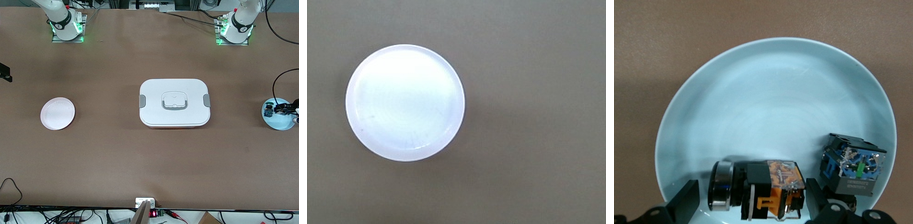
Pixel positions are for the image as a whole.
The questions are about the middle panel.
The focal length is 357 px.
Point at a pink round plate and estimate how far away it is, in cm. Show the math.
Position in the image: (405, 103)
Edges: (345, 102), (464, 102)
Apparent span = 464 - 345 = 119 px
Actual span ≈ 18.6 cm
Depth = focal length × actual span / apparent span = 357 × 18.6 / 119 = 55.8 cm
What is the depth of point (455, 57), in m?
0.552
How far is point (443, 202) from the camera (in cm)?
59.6
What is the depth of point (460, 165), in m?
0.584
